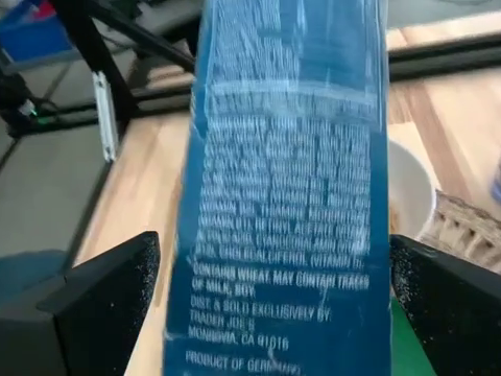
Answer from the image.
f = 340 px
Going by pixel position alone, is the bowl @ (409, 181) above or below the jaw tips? above
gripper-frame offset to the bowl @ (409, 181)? right: 0.163 m, down: 0.060 m, forward: 0.238 m
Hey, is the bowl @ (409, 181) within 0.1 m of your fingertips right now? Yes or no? no
